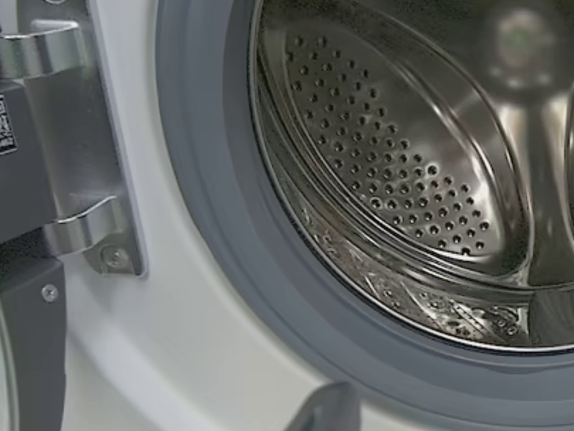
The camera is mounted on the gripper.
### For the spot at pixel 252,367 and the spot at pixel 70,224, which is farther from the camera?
the spot at pixel 252,367

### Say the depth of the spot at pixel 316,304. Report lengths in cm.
roughly 37 centimetres

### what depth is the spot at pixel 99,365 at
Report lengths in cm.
roughly 39 centimetres

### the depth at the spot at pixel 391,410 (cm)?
roughly 38 centimetres

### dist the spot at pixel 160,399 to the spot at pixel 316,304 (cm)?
roughly 10 centimetres

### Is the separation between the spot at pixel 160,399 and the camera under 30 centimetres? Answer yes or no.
no

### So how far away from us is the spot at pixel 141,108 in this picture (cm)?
roughly 34 centimetres

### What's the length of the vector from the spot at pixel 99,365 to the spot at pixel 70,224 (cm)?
roughly 9 centimetres

